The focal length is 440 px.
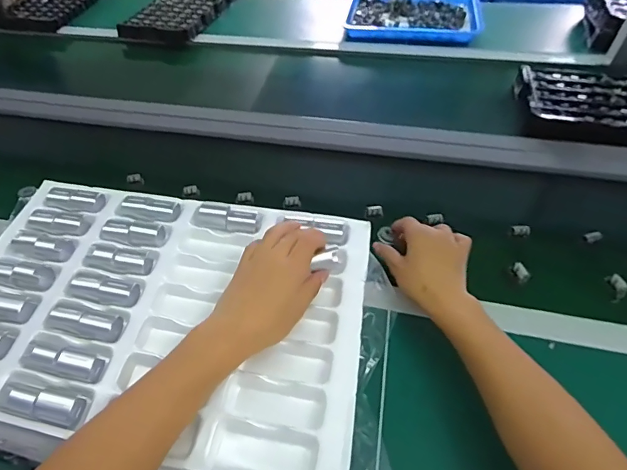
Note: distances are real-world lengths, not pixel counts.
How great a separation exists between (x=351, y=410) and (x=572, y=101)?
2.617 ft

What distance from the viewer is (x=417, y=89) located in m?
1.039

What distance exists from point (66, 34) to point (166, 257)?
98.3 centimetres

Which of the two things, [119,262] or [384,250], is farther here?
[384,250]

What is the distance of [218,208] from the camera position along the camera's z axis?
0.542 metres

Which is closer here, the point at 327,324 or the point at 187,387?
the point at 187,387

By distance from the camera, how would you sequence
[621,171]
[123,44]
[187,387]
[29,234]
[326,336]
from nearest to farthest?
[187,387] → [326,336] → [29,234] → [621,171] → [123,44]

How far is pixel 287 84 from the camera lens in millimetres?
1009

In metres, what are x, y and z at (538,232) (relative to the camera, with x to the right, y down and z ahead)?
(0.318, -0.003, 0.684)

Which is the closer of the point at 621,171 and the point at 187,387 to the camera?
the point at 187,387

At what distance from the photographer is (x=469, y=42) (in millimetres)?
1105

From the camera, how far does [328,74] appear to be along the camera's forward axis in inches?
40.52

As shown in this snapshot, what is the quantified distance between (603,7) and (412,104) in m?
0.490

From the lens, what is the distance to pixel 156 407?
13.62 inches

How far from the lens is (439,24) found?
1166 mm

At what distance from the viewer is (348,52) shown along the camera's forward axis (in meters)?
1.138

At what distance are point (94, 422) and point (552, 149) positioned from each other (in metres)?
0.837

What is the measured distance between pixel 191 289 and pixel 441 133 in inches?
23.09

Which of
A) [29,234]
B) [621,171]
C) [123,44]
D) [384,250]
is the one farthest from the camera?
[123,44]

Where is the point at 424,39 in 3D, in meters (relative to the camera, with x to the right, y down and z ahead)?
(0.254, -0.460, 1.096)

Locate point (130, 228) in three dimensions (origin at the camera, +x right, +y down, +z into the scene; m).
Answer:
(-0.224, -0.008, 0.510)

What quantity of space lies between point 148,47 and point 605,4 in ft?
3.577

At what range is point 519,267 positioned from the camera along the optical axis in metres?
0.626
